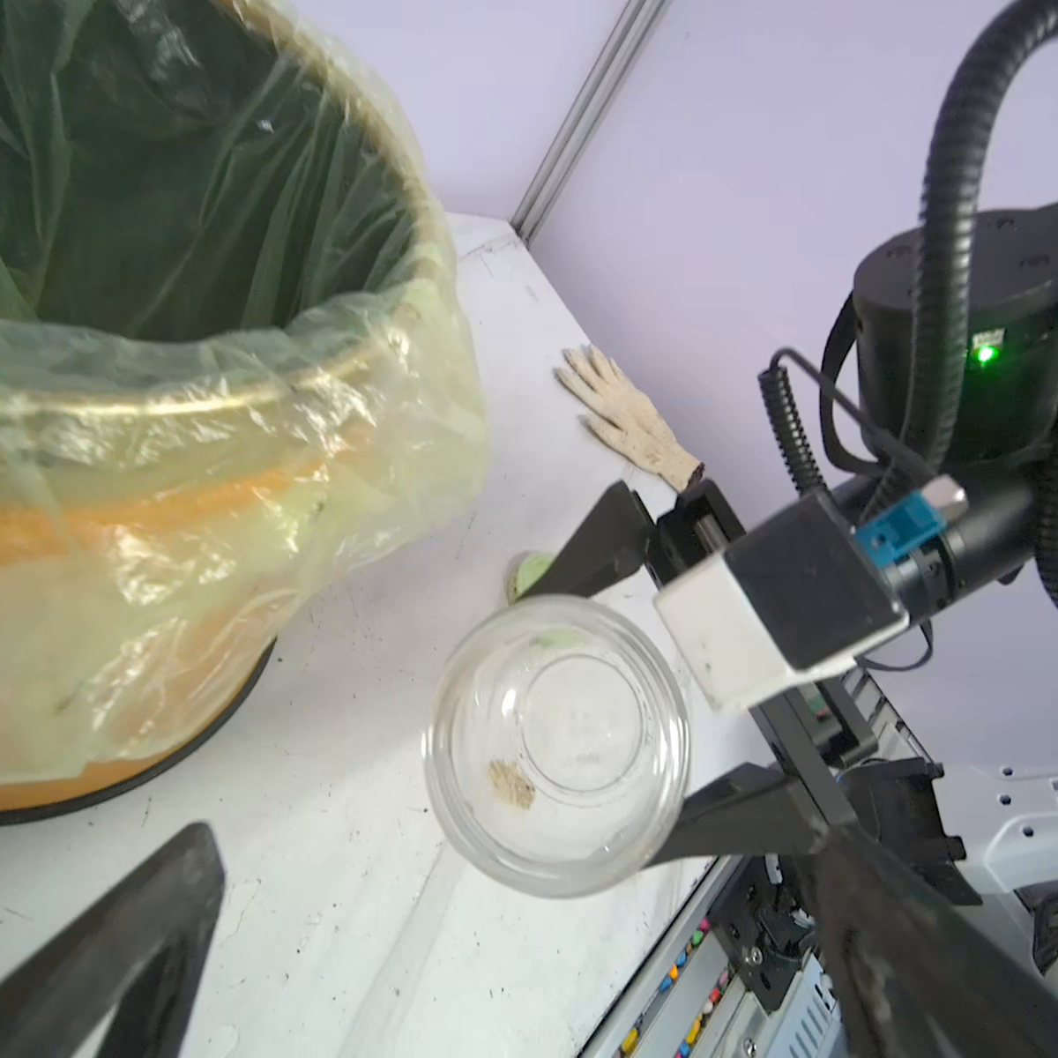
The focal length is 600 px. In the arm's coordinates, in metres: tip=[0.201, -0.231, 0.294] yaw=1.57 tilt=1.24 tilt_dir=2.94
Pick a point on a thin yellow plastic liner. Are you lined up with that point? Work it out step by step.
Thin yellow plastic liner: at (87, 376)
Where the gripper would land if it went straight down: (222, 1000)
Offset right in the image ~ -0.092 m
Offset up in the image ~ 0.070 m
Image right, in the arm's axes = (cos(yaw), sin(yaw)) = (cos(1.57), sin(1.57)) = (0.001, 1.000)
Image up, in the arm's axes = (-sin(yaw), cos(yaw)) = (-1.000, 0.001)
Move = offset right * image right + offset up * image up = -0.092 * (0.001, 1.000) + 0.070 * (-1.000, 0.001) = (-0.070, -0.092) m
New position = tip + move = (0.201, -0.231) + (-0.070, -0.092) = (0.131, -0.323) m
Length of the move = sqrt((-0.070)**2 + (-0.092)**2) = 0.116 m
Lined up (within 0.02 m)? 0.116 >= 0.02, so no
